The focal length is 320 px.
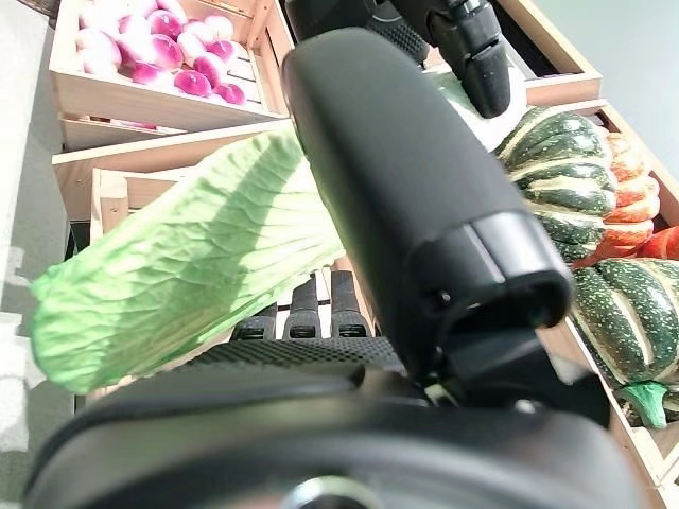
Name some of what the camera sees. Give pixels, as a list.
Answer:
- leaves [191, 255]

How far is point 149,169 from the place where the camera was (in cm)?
41.3

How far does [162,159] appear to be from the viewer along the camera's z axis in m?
0.410
